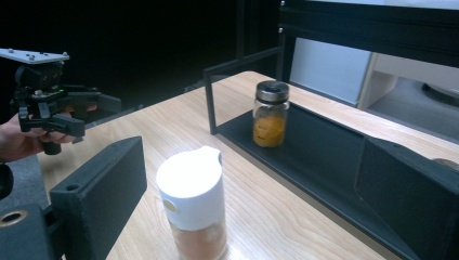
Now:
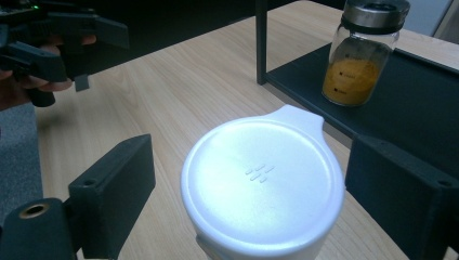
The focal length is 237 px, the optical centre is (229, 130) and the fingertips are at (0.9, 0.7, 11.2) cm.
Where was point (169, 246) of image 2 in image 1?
[149, 243]
